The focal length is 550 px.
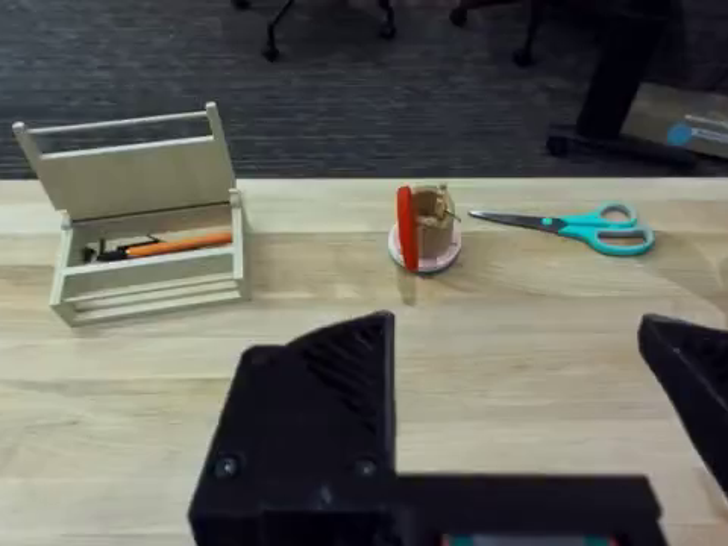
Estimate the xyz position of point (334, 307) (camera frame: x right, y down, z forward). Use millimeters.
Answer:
(-30, 36, 584)

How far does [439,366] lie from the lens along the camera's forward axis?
0.54 metres

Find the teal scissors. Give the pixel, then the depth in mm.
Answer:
[569,228], 621 mm

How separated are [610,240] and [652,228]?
6.0cm

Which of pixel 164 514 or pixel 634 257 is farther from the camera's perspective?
pixel 634 257

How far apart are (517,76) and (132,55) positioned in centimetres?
163.3

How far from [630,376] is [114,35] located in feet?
8.83

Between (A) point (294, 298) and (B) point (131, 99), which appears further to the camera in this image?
(B) point (131, 99)

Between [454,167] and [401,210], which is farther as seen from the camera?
[454,167]

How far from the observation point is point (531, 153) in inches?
77.69

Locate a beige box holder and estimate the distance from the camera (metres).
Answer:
[143,213], 0.618 metres

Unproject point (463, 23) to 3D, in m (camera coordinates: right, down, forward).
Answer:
(0.451, -1.126, 2.484)

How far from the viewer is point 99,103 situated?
224.8 cm

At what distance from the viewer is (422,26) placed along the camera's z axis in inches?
98.00

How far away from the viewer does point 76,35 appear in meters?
2.55

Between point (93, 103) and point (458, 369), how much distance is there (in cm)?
220.3

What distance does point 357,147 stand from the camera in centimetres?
203.2

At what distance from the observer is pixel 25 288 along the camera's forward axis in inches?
24.28

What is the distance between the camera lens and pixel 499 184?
0.68 meters
